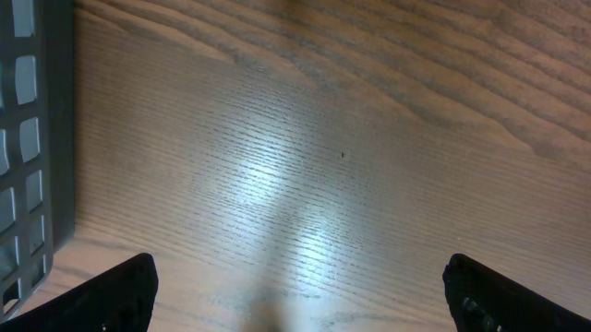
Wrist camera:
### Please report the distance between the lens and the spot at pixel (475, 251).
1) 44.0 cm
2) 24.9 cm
2) 24.9 cm

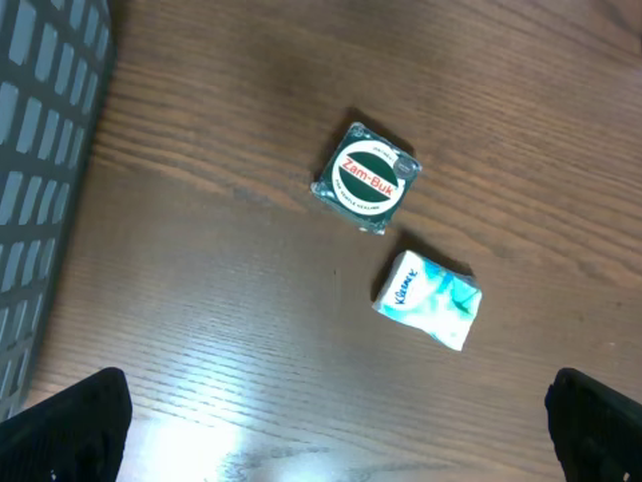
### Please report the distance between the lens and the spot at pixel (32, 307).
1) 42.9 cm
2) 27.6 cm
2) 27.6 cm

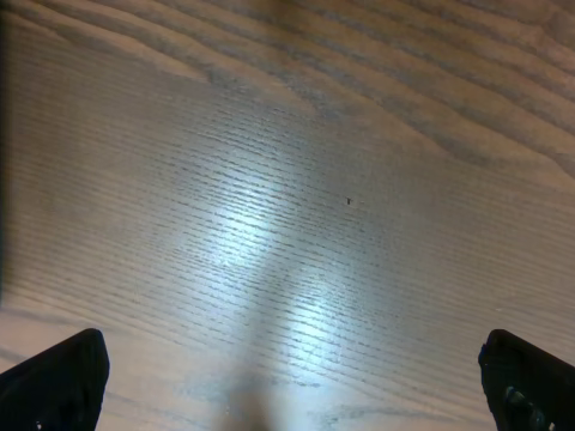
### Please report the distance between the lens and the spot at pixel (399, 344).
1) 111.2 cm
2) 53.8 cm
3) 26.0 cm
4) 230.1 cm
3) 26.0 cm

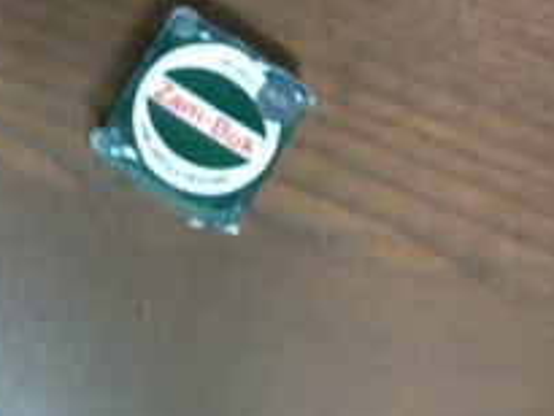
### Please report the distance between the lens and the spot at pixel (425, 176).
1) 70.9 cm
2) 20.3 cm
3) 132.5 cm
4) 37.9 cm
4) 37.9 cm

